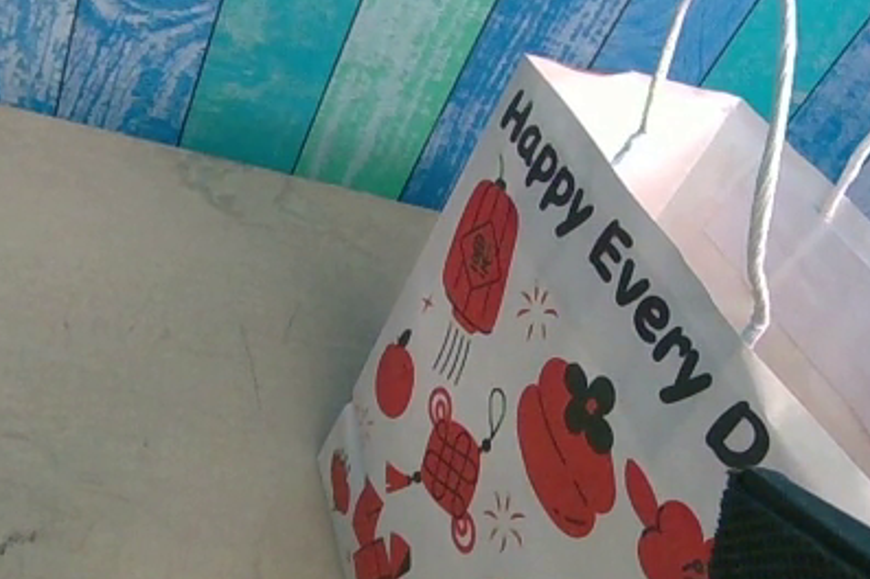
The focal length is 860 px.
In the gripper's forward direction, the gap from the tips to the bag at [557, 406] measures 6 in.
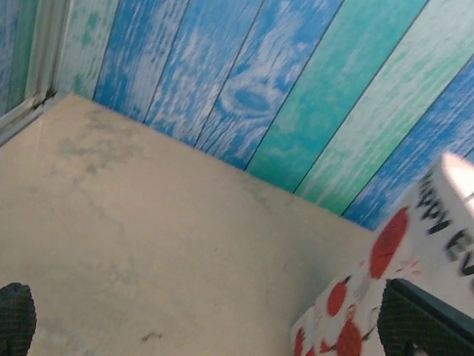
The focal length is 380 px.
In the gripper's forward direction, the gap from the tips to the bag at [447, 240] measures 5 in.
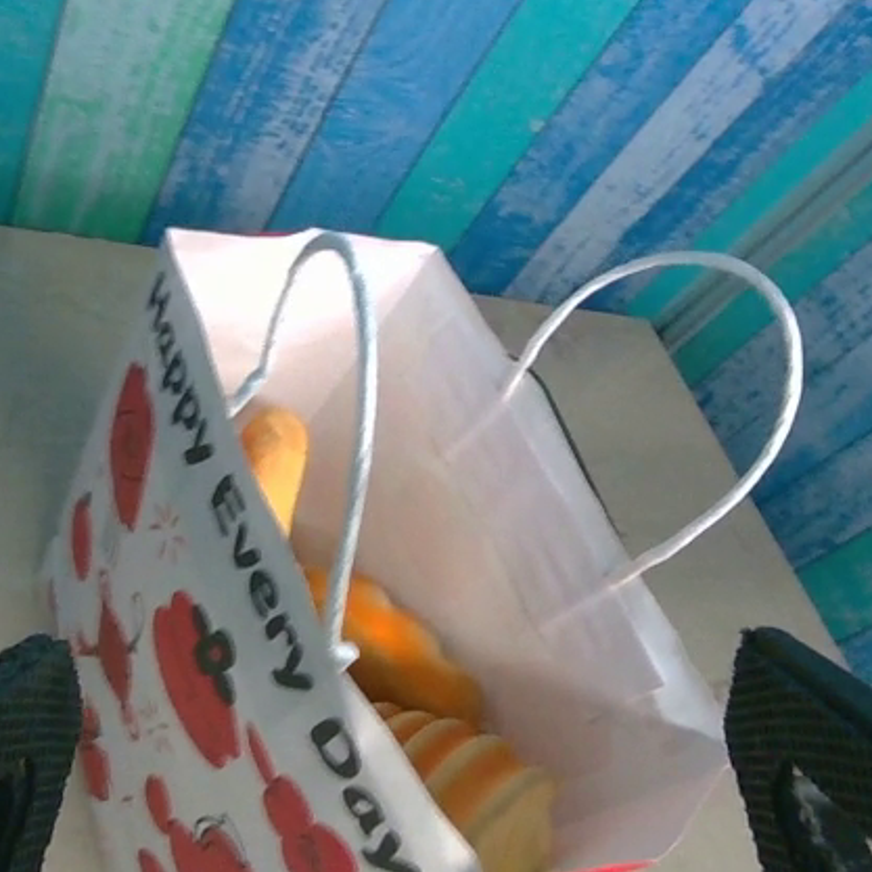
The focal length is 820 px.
In the gripper's forward direction, the gap from the tips to the fake bread at [492, 797] measures 4 in.
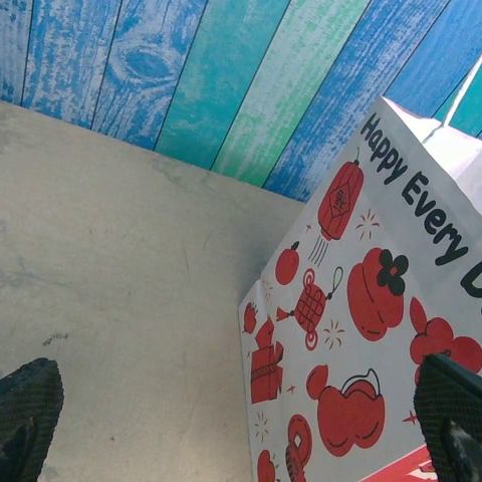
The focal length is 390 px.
In the gripper's forward direction, the gap from the tips to the bag at [391, 273] measures 5 in.
